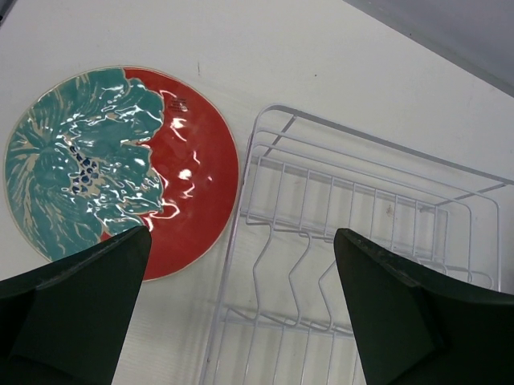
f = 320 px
Which side of the image has the plate at (122, 148) in it, right or left?
a: left
b: right
Answer: a
If you stood in front of the camera looking at it, would the plate at (122, 148) be on your right?
a: no
b: yes
Answer: b
